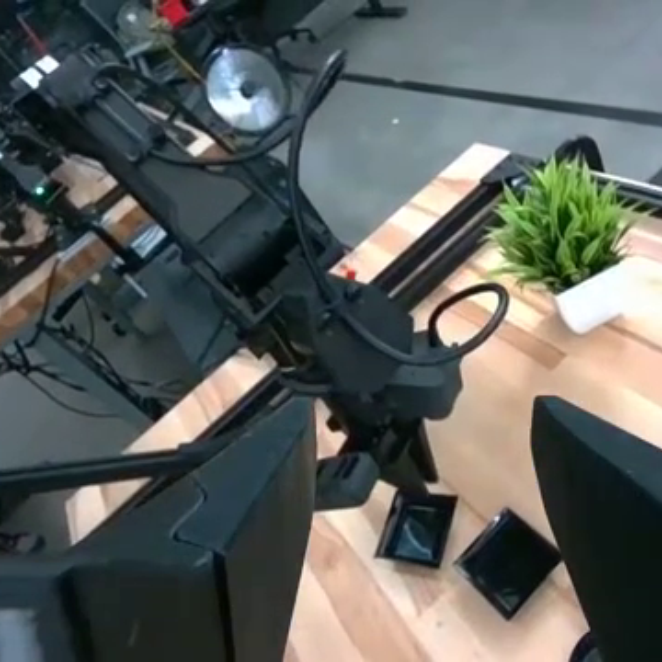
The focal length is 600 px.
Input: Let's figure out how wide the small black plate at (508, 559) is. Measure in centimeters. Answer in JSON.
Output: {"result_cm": 5.7}
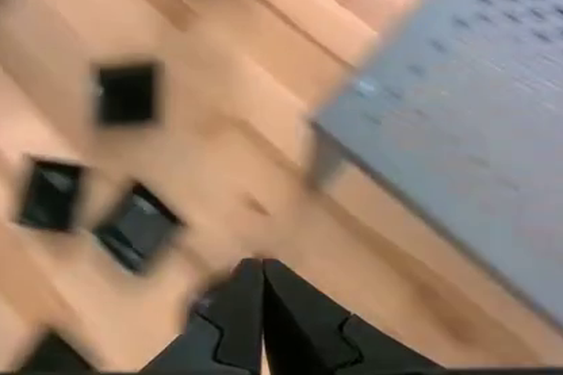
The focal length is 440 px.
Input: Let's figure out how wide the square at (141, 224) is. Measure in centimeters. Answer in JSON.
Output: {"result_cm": 5.9}
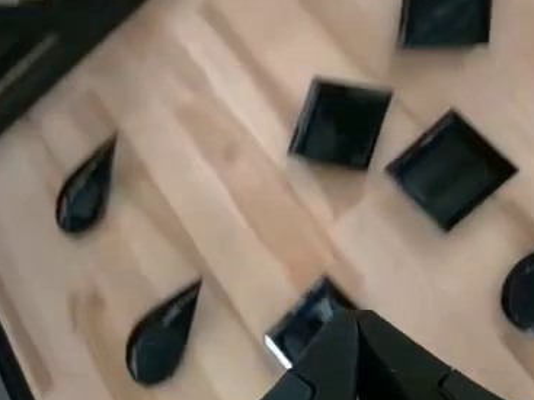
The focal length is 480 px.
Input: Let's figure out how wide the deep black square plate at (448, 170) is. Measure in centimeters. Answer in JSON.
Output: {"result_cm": 5.8}
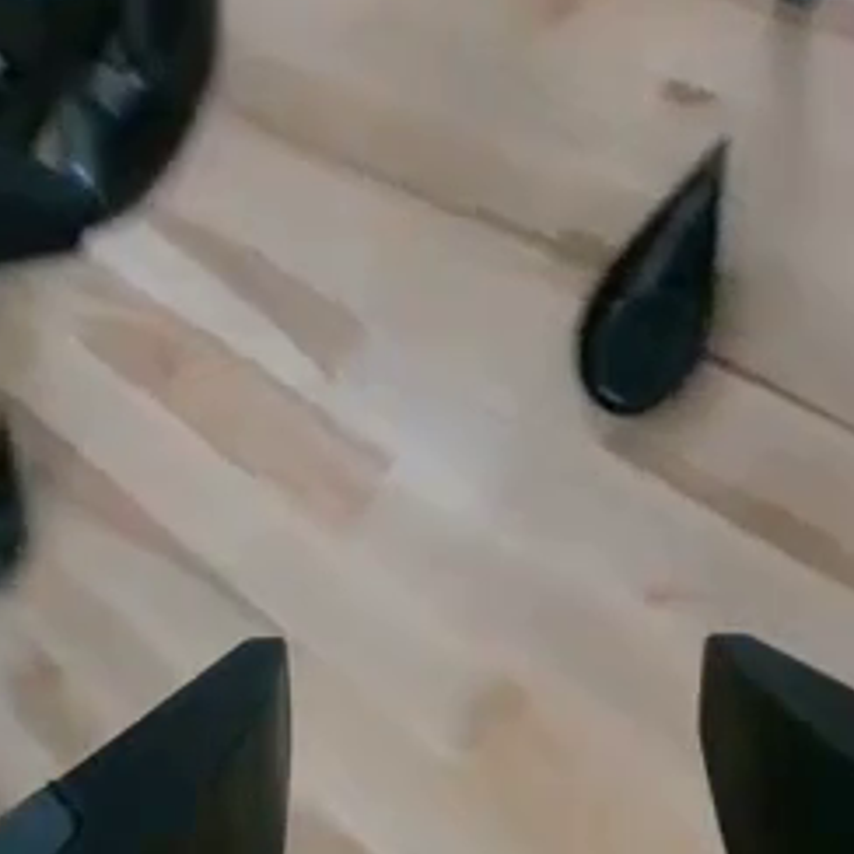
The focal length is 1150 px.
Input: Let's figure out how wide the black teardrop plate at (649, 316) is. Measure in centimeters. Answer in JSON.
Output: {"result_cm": 3.7}
